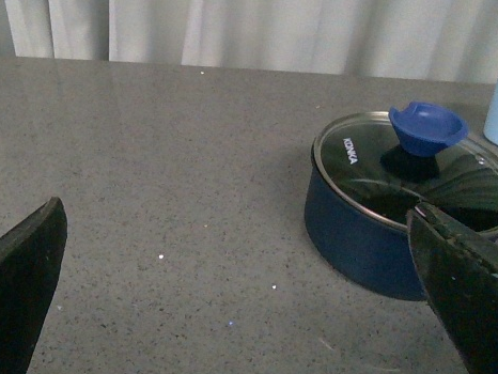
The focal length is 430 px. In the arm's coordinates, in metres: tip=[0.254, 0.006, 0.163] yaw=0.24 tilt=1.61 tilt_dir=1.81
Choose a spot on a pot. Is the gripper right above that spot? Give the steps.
Pot: at (349, 191)
Spot straight below the gripper: below the picture
Offset right in the picture ≈ 0.121 m
Offset up in the picture ≈ 0.196 m
Picture right, in the arm's axes = (cos(yaw), sin(yaw)) = (cos(0.24), sin(0.24)) = (0.971, 0.238)
Picture up, in the arm's axes = (-sin(yaw), cos(yaw)) = (-0.238, 0.971)
Move = offset right · picture right + offset up · picture up = 0.121 · (0.971, 0.238) + 0.196 · (-0.238, 0.971) = (0.071, 0.219) m
Target = tip + move = (0.254, 0.006) + (0.071, 0.219) = (0.325, 0.225) m
Distance to move = √(0.071² + 0.219²) = 0.230 m
Lined up (within 0.02 m)? 0.230 ≥ 0.02, so no
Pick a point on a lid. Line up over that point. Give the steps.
Lid: at (361, 159)
Spot straight below the gripper: below the picture
Offset right in the picture ≈ 0.144 m
Offset up in the picture ≈ 0.235 m
Picture right, in the arm's axes = (cos(yaw), sin(yaw)) = (cos(0.24), sin(0.24)) = (0.971, 0.238)
Picture up, in the arm's axes = (-sin(yaw), cos(yaw)) = (-0.238, 0.971)
Move = offset right · picture right + offset up · picture up = 0.144 · (0.971, 0.238) + 0.235 · (-0.238, 0.971) = (0.084, 0.262) m
Target = tip + move = (0.254, 0.006) + (0.084, 0.262) = (0.338, 0.268) m
Distance to move = √(0.084² + 0.262²) = 0.275 m
Lined up already (within 0.02 m)? 0.275 ≥ 0.02, so no
